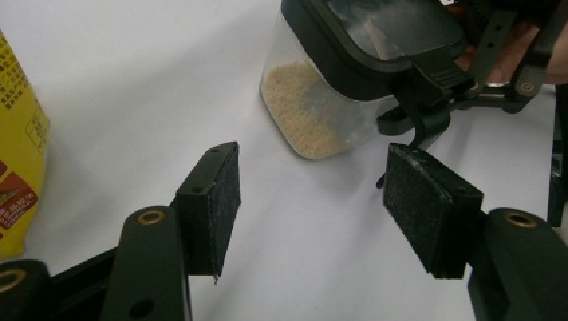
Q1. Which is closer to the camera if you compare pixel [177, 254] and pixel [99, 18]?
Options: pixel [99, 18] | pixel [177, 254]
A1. pixel [177, 254]

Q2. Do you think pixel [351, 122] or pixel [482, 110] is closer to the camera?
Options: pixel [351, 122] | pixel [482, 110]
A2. pixel [351, 122]

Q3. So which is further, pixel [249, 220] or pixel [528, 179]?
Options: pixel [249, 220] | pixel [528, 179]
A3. pixel [528, 179]

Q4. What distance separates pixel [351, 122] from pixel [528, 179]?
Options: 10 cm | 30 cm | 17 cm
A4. 17 cm

